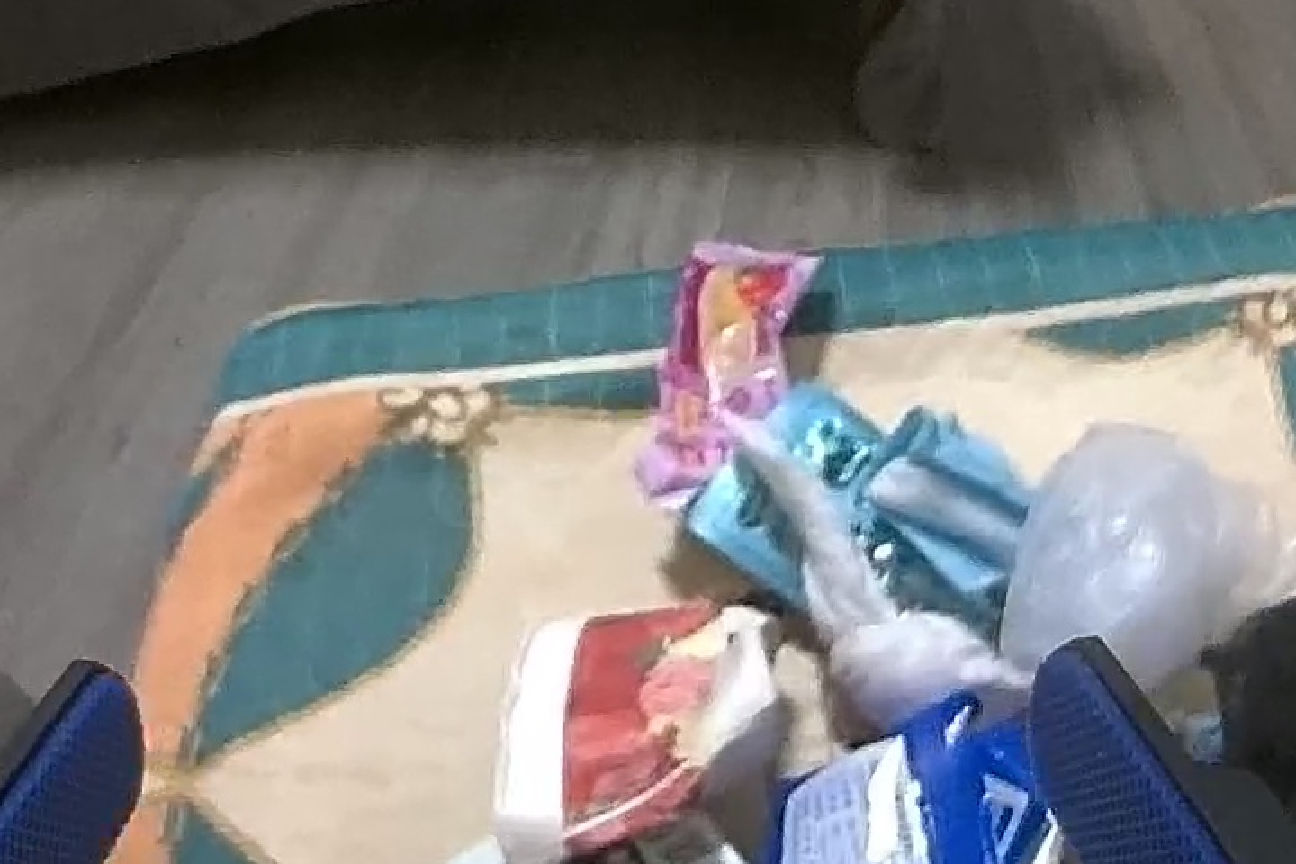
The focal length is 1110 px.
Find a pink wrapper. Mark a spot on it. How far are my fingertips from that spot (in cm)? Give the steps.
Where the fingertips would meet: at (589, 644), depth ≈ 13.1 cm
Pink wrapper: at (724, 364), depth ≈ 37.9 cm
Forward = object depth - fingertip depth = 37.9 - 13.1 = 24.8 cm
Right of the fingertips ≈ 4.6 cm
Down from the fingertips ≈ -3.2 cm
Distance = sqrt(forward^2 + right^2 + down^2) = sqrt(24.8^2 + 4.6^2 + (-3.2)^2) = 25.4 cm
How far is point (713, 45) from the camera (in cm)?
100.8
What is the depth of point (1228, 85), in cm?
86.1
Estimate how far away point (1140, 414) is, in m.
0.35
